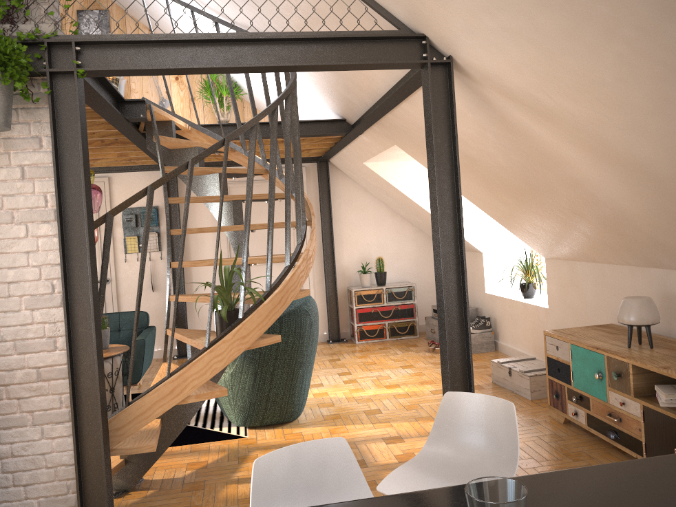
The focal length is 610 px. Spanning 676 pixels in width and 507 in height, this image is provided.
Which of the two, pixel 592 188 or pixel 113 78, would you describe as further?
pixel 113 78

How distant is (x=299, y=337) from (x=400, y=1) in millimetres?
2585

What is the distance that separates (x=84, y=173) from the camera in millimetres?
2956

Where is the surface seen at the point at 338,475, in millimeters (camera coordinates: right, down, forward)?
(1, 678, 1894)

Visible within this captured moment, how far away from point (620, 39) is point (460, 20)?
2.68ft

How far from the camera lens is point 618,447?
373 cm

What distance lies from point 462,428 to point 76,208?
2.08 meters

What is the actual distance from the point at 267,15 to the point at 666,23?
3.06 m

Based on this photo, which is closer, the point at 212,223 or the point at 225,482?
the point at 225,482

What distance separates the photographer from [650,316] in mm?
3678

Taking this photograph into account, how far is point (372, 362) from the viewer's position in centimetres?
666

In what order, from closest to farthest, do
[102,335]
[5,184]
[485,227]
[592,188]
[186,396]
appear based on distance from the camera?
[5,184] < [186,396] < [592,188] < [102,335] < [485,227]

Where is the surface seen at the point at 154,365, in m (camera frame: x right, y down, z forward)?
(-2.17, 1.33, 7.30)

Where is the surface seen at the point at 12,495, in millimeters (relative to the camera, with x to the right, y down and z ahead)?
(-1591, 1184, 3044)

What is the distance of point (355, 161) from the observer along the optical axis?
6.94 metres

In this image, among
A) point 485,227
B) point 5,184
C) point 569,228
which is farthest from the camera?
point 485,227

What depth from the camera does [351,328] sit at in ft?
26.5

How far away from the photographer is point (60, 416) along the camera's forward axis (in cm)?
306

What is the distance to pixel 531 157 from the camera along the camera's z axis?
3755mm

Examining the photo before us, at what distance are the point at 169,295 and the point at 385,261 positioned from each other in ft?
14.1

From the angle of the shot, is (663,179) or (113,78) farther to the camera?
(113,78)

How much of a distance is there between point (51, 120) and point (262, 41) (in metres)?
1.10

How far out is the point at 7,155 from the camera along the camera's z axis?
2979 millimetres
